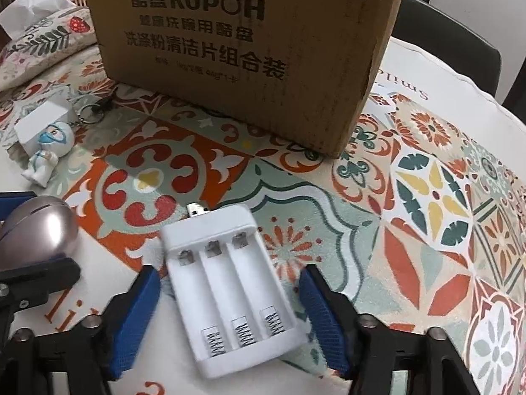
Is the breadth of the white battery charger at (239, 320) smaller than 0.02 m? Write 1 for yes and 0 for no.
0
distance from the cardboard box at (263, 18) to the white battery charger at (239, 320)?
0.146 m.
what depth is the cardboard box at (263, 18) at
0.109 m.
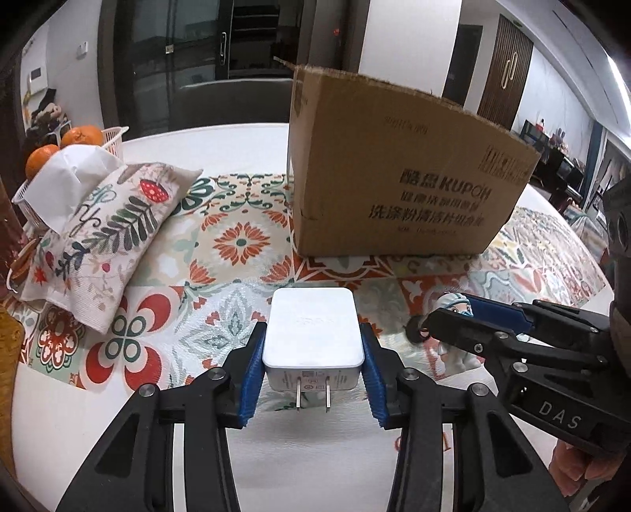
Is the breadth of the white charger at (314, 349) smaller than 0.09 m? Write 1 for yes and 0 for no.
1
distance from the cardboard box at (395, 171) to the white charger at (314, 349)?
0.128 m.
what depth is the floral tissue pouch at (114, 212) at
0.151 m.
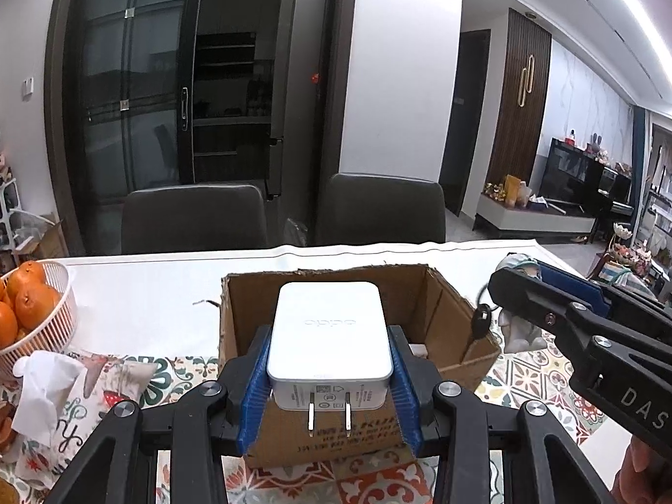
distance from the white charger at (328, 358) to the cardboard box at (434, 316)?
0.267 m.
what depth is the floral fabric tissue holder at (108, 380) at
0.246 m.
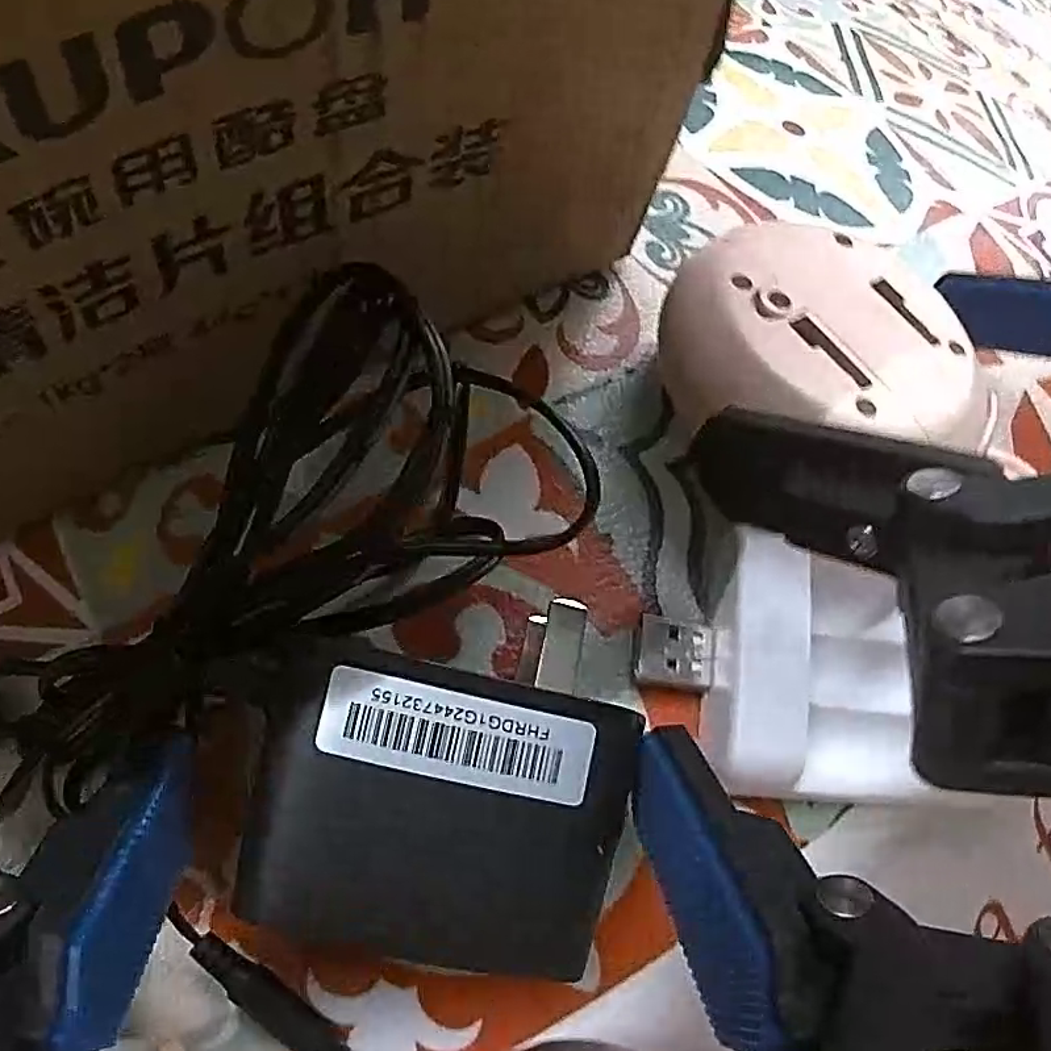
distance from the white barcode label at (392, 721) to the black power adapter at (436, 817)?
0.014 m.
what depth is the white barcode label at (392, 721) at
0.102 m.
